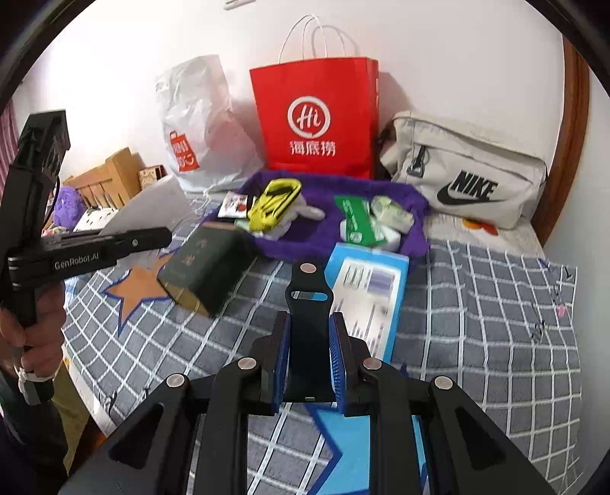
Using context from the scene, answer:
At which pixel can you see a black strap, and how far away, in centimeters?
(307, 304), 12.9 centimeters

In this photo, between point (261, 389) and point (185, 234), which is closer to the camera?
point (261, 389)

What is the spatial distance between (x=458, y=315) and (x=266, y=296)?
247 mm

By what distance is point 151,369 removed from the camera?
0.231 metres

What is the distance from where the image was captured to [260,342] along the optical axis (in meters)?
0.096

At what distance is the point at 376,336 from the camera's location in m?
0.194

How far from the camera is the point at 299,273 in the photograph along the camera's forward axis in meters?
0.144

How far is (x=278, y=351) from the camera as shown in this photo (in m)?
0.087

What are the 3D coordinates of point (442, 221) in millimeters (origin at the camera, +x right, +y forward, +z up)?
(248, 388, 72)

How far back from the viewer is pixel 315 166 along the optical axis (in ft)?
1.507

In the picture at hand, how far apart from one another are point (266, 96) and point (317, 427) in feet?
1.735

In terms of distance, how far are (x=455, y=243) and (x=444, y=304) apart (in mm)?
133

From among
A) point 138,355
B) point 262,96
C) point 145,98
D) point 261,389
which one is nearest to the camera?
point 261,389

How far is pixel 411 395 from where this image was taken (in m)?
0.065

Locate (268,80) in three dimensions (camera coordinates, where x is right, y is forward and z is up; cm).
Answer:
(-7.8, 35.1, 34.4)

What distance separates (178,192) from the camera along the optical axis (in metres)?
0.174

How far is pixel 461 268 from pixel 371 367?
0.300 metres

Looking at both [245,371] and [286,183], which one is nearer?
[245,371]

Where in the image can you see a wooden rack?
[110,179]
